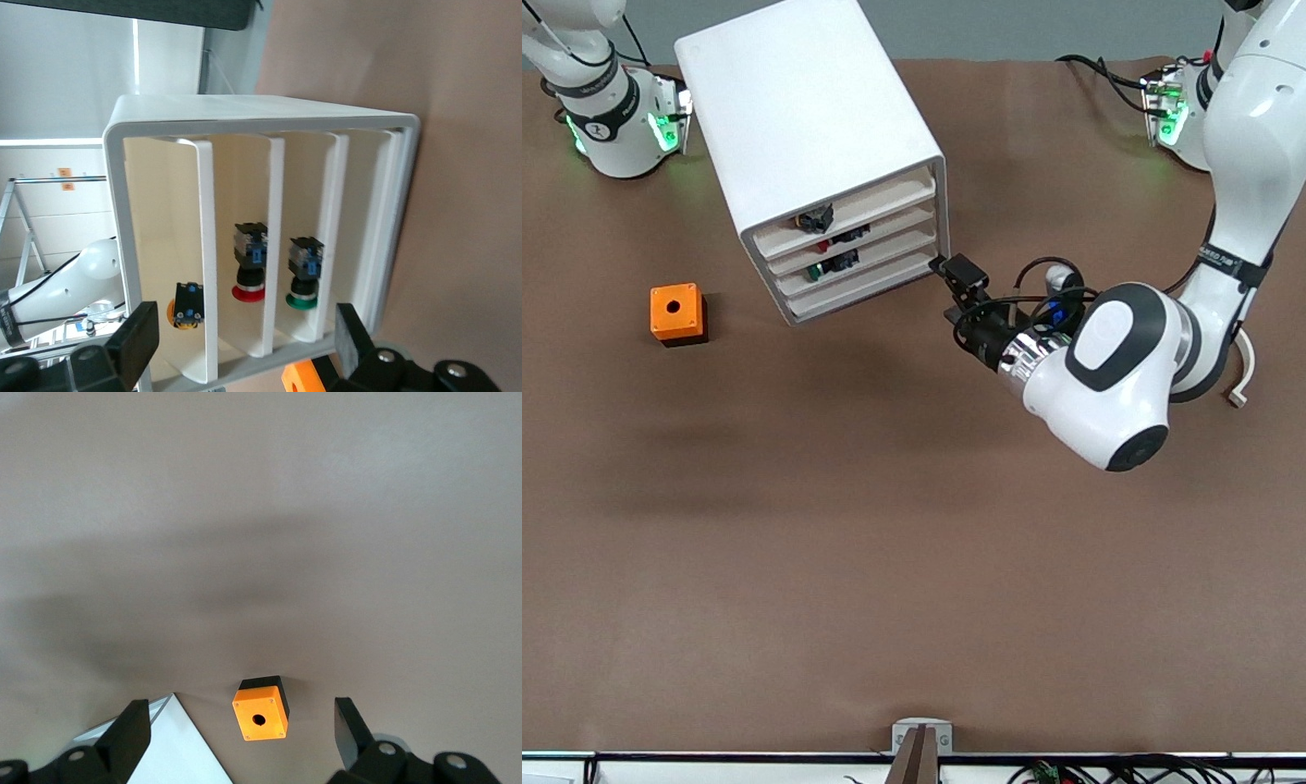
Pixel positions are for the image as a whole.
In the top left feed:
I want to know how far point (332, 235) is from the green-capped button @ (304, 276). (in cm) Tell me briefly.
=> approx 5.8 centimeters
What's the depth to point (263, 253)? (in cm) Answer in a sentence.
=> I'd estimate 32.9 centimeters.
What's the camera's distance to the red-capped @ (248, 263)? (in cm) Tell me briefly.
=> Maybe 33.0 centimeters.
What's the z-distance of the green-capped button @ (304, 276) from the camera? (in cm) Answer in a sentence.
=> It's 36.1 centimeters away.
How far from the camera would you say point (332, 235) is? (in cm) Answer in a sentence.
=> That's 34.2 centimeters.
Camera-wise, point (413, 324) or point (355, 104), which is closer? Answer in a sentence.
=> Pretty sure it's point (413, 324).
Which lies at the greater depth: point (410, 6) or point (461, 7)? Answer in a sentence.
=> My answer is point (410, 6).
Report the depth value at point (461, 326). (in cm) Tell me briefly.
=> Roughly 30.7 centimeters from the viewpoint.
